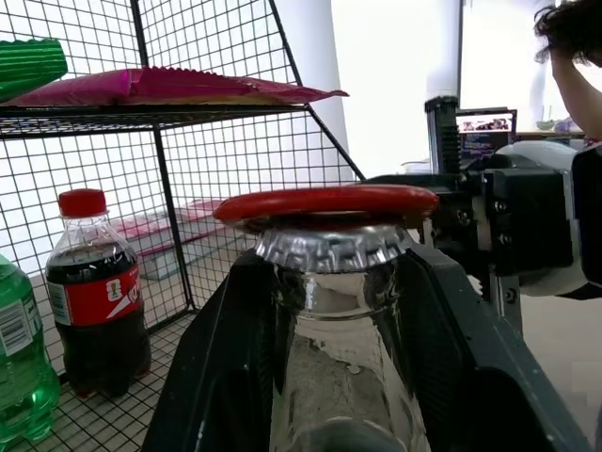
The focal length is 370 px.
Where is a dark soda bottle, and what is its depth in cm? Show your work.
Pixel: (92, 278)
Endpoints: (79, 189), (110, 395)
Size in pixels = √((110 − 79)² + (395 − 189)²) = 208 px
Physical size ≈ 16.1 cm
Depth = focal length × physical size ÷ size in pixels = 370 × 16.1 ÷ 208 = 28.6 cm
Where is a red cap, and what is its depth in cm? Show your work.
Pixel: (80, 202)
Endpoints: (80, 188), (84, 216)
Size in pixels = √((84 − 80)² + (216 − 188)²) = 28 px
Physical size ≈ 2.1 cm
Depth = focal length × physical size ÷ size in pixels = 370 × 2.1 ÷ 28 = 27.8 cm
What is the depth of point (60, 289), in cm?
26.6
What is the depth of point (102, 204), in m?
0.267
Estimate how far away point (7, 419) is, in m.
0.244
